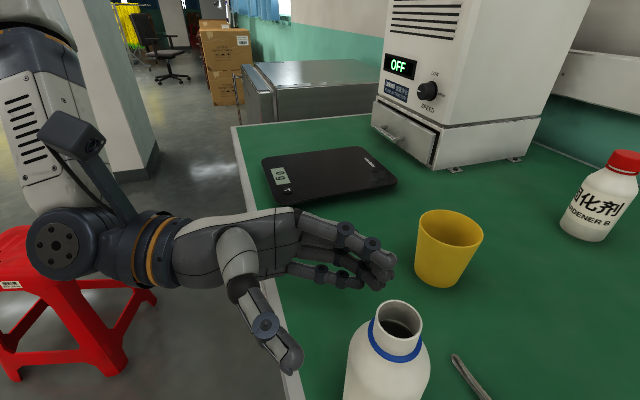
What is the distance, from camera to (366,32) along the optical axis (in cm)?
138.4

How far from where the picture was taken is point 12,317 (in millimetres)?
1173

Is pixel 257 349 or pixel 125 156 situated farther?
pixel 125 156

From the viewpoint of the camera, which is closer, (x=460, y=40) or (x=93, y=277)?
(x=460, y=40)

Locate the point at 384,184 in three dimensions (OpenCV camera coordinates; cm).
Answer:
(10.9, -2.6, 48.6)

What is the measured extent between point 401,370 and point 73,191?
269 millimetres

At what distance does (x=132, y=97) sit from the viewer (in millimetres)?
2050

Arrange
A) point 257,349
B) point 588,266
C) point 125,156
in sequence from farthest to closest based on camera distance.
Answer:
point 125,156 > point 257,349 > point 588,266

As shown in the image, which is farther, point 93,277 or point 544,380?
point 93,277

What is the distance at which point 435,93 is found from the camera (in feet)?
1.692

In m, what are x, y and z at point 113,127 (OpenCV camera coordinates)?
(-1.339, -0.470, 1.857)

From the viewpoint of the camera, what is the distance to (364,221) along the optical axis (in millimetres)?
430

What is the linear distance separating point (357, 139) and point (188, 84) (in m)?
4.931

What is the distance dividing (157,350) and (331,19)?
1.918 m

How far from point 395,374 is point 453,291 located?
0.194 m

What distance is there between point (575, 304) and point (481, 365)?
14.8 centimetres

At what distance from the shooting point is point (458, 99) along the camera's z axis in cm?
49.2

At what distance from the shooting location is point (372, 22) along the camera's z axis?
131.9cm

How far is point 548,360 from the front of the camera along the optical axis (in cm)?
26.2

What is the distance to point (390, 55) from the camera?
63.0 cm

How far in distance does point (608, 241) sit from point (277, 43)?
3.542 m

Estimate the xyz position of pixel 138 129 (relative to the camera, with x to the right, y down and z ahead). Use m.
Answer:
(-1.304, -0.507, 2.058)

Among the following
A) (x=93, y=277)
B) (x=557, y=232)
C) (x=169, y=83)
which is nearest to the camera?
(x=557, y=232)
